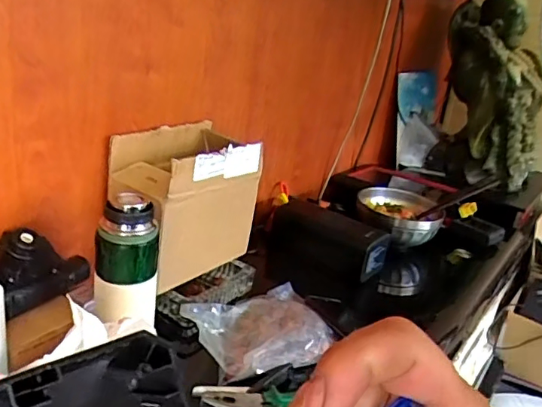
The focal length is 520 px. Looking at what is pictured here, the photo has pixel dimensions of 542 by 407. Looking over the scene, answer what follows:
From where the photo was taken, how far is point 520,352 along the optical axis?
1236 mm

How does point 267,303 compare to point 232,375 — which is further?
point 267,303

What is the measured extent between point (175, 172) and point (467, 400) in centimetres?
47.3

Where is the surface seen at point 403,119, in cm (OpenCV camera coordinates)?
(33.7, -21.3, 132.8)

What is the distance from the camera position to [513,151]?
123.6cm

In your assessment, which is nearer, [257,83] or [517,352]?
[257,83]

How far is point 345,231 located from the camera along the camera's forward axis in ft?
2.959

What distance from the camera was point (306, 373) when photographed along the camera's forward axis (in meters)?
0.650

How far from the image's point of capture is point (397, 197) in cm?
106.5

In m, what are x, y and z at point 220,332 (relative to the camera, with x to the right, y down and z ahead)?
(-0.061, 0.158, 0.642)

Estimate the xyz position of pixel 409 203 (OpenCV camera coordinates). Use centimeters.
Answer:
(27.3, -0.1, 103.5)

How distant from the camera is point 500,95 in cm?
117.1

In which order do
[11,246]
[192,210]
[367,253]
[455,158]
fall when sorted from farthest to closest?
1. [455,158]
2. [367,253]
3. [192,210]
4. [11,246]

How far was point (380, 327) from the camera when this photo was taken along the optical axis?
0.180 metres

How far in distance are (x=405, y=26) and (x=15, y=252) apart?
0.883 meters

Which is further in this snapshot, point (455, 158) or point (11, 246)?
point (455, 158)

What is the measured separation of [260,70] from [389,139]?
547 millimetres

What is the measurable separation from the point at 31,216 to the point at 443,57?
1159 mm

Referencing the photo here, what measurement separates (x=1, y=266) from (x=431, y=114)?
1.243 metres

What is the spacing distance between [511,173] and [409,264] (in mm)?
442

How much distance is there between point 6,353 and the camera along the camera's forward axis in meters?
0.500

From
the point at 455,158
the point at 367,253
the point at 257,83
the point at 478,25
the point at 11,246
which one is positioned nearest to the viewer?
the point at 11,246

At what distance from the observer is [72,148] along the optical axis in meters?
0.631
